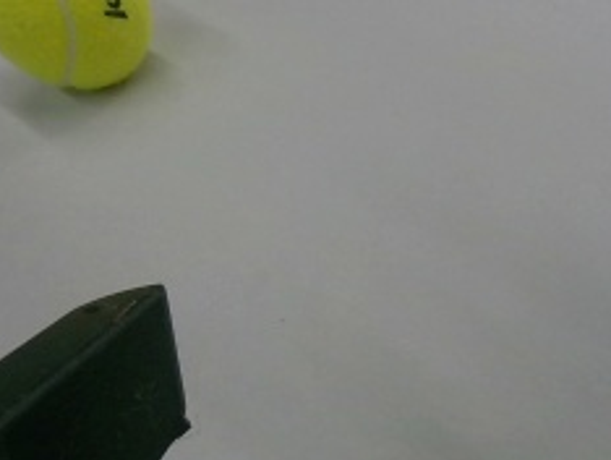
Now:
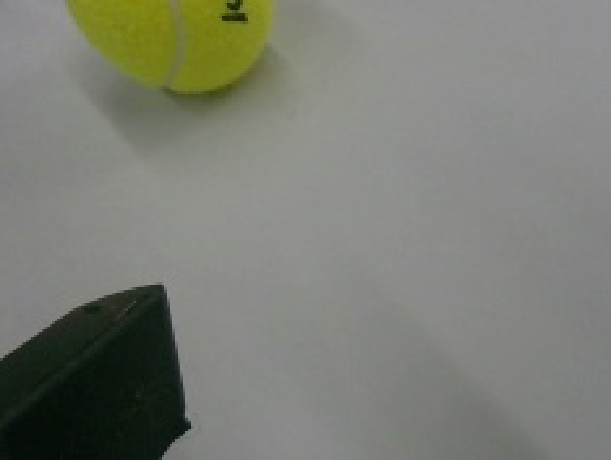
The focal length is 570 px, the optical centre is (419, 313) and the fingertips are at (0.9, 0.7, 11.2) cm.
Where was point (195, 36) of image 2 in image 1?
[83, 28]
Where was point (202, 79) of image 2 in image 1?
[96, 70]
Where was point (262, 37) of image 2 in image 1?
[143, 34]
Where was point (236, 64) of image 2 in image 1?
[124, 56]
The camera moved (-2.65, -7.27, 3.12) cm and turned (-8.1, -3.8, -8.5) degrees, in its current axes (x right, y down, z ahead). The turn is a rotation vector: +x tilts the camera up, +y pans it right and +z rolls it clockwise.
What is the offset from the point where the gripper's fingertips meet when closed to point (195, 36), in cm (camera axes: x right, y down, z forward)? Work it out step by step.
Match in image 1: (83, 28)
Lens distortion: small
Corrected for the turn = (83, 28) rotated by (8.1, 3.8, 8.5) degrees = (158, -117)
Shift in y = -117 - 36 = -153 px
Pixels from centre = -117 - 313 = -430 px
Depth = (focal length * move down - pixels from centre * move ahead) / shift = (570 * (-7.27) - (-430) * 3.12) / (-153) = (-4143.9 - (-1341.6)) / (-153) = -2802.3 / (-153) = 18.3 cm
Right of the camera ≈ -7.3 cm
Down from the camera ≈ -9.0 cm
From the fingertips = (right, down, depth) - fingertips = (-7.3, -9.0, 18.3) - (0.9, 0.7, 11.2) = (-8.2, -9.7, 7.1) cm
Between the fingers? no
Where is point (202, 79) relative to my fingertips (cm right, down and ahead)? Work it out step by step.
Match in image 1: (96, 70)
Lens distortion: small
Corrected for the turn = (96, 70) rotated by (8.1, 3.8, 8.5) degrees = (168, -67)
Shift in y = -67 - 79 = -146 px
Pixels from centre = -67 - 313 = -380 px
Depth = (focal length * move down - pixels from centre * move ahead) / shift = (570 * (-7.27) - (-380) * 3.12) / (-146) = (-4143.9 - (-1185.6)) / (-146) = -2958.3 / (-146) = 20.3 cm
Right of the camera = (x - centre x) * depth / focal length = (202 - 419) * 20.3 / 570 = -7.7 cm
Down from the camera = (y - centre y) * depth / focal length = (79 - 313) * 20.3 / 570 = -8.3 cm
From the fingertips = (right, down, depth) - fingertips = (-7.7, -8.3, 20.3) - (0.9, 0.7, 11.2) = (-8.6, -9.0, 9.1) cm
Between the fingers? no
